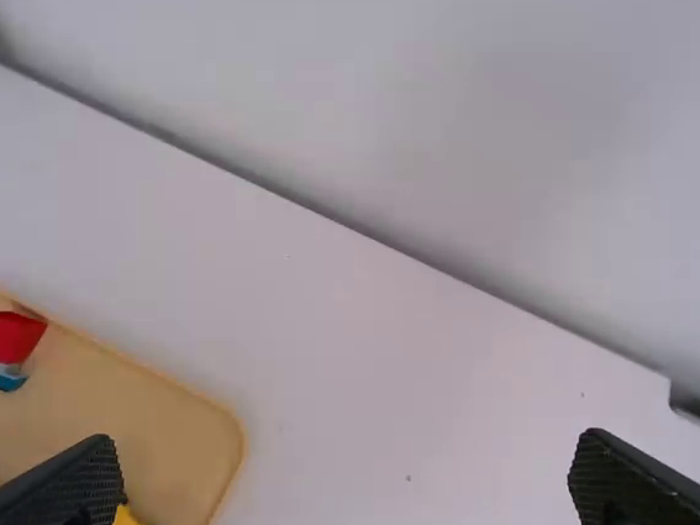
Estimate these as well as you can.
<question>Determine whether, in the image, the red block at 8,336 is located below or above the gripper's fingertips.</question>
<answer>above</answer>
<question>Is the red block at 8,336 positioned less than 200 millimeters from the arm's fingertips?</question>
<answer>no</answer>
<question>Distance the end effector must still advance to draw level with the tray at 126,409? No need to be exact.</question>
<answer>211 millimeters</answer>
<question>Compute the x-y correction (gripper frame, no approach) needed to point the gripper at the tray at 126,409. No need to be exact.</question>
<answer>164 millimeters to the left, then 170 millimeters down</answer>
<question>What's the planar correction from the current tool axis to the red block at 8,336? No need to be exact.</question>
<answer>243 millimeters to the left, then 113 millimeters down</answer>
